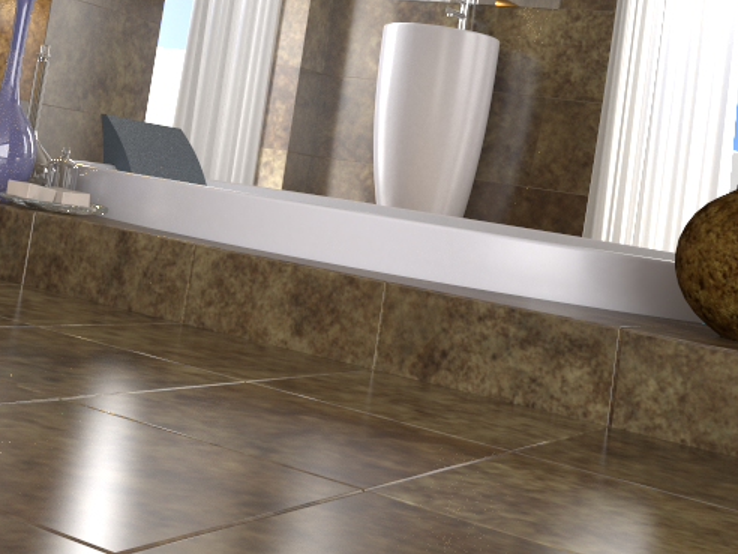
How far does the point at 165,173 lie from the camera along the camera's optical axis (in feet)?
10.7

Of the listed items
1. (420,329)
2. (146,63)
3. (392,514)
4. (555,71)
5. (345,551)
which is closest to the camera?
(345,551)

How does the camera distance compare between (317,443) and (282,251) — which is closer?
(317,443)

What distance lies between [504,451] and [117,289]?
0.87 meters

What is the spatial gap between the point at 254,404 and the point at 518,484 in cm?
31

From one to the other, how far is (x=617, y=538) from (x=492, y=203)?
163 inches

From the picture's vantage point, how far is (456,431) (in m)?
1.49

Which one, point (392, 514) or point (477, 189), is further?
point (477, 189)

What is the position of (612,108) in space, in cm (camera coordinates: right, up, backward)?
(92, 64, -496)

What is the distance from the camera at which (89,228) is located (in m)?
2.12

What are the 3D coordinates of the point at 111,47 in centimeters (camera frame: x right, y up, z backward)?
(-87, 77, -430)

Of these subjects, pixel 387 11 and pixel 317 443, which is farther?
pixel 387 11

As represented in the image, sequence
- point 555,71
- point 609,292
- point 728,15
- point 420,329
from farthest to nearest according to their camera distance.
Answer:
point 555,71
point 728,15
point 609,292
point 420,329

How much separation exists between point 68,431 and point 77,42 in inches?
126

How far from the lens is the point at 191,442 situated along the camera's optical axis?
47.0 inches

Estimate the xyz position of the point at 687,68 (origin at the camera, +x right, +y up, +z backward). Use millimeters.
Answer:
(1174, 771, -4843)

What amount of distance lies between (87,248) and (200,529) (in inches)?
49.5

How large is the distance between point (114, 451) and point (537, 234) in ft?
8.88

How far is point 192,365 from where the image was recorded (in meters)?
1.63

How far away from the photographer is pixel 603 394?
173 cm

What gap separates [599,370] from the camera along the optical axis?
173cm

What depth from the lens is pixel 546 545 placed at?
1.06 meters

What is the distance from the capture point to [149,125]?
10.9 ft
